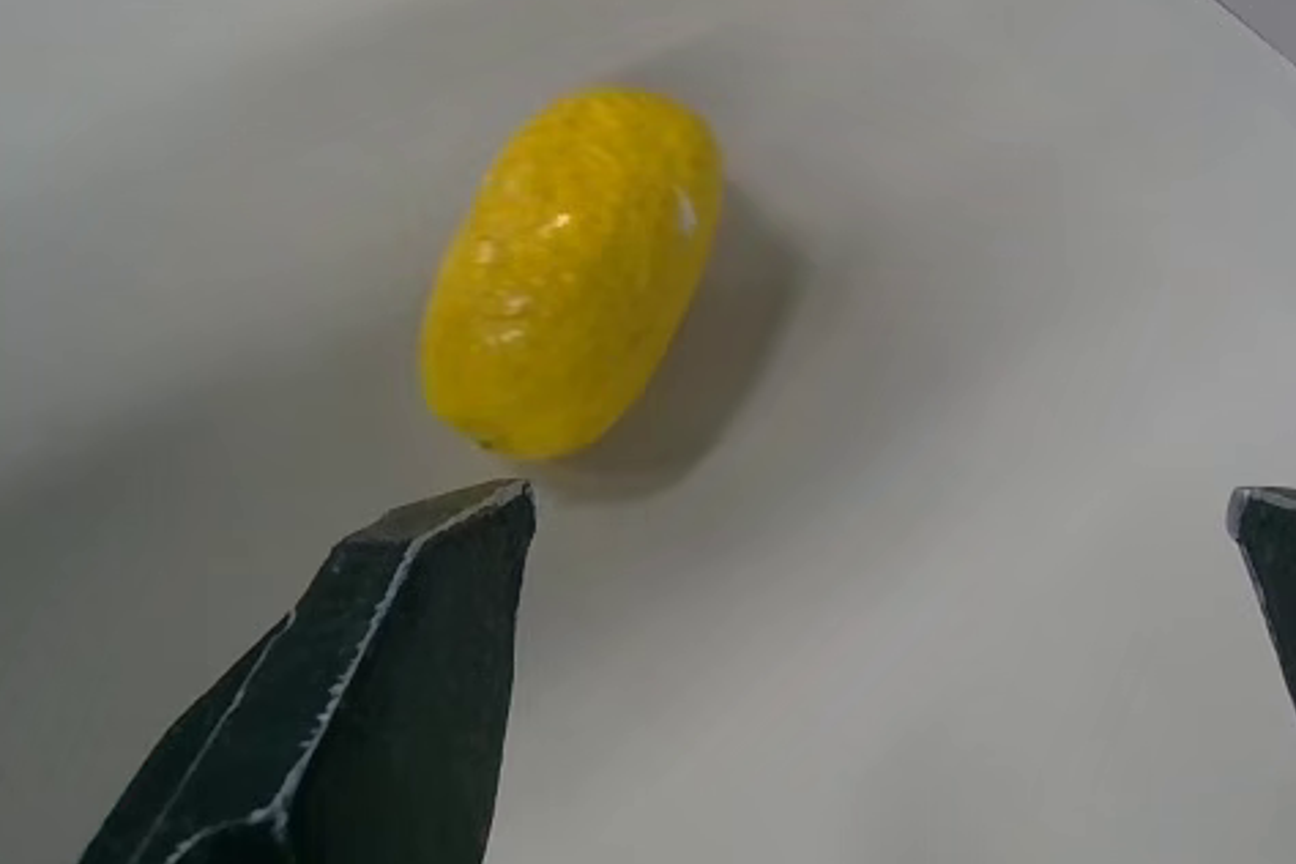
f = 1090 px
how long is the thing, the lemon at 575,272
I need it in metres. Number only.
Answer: 0.074
